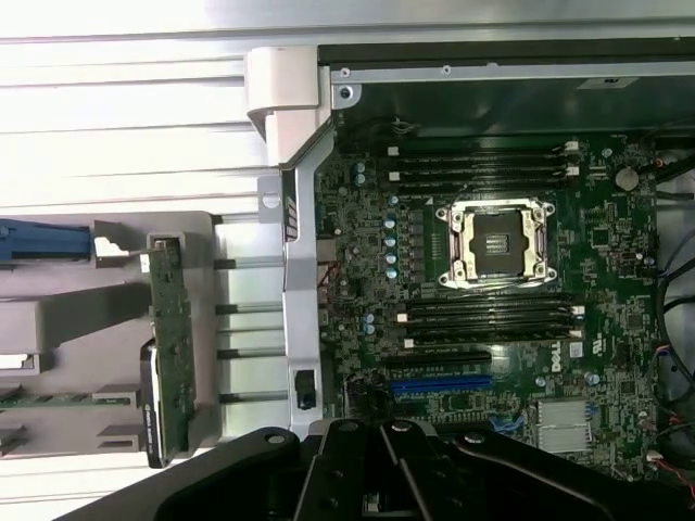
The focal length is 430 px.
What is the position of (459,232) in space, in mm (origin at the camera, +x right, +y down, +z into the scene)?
(95, -27, 357)

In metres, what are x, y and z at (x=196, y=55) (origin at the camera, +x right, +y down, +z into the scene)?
(-0.131, -0.182, 0.368)

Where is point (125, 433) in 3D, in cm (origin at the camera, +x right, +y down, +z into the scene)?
(-18.3, 14.0, 35.1)

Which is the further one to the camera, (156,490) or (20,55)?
(20,55)

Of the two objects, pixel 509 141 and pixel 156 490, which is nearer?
pixel 156 490

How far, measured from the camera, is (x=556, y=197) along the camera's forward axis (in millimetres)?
363

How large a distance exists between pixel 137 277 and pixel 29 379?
129mm

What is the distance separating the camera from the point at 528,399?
369mm

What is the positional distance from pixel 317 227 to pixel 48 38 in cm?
28.7

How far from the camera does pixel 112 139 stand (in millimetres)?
369

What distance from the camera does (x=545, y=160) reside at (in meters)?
0.357

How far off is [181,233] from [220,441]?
0.189m

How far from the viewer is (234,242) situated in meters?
0.375

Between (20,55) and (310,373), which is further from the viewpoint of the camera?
(20,55)

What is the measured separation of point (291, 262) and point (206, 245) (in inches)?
6.91

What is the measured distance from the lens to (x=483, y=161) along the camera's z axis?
35.7cm

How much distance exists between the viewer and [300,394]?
212 mm

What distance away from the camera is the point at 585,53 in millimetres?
210

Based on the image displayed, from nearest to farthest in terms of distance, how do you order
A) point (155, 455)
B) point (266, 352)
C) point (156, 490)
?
1. point (156, 490)
2. point (155, 455)
3. point (266, 352)

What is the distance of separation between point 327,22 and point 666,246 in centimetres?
35.6

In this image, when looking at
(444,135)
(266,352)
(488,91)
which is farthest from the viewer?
(266,352)

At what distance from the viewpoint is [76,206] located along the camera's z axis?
371 mm

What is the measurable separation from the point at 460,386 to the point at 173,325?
0.782ft
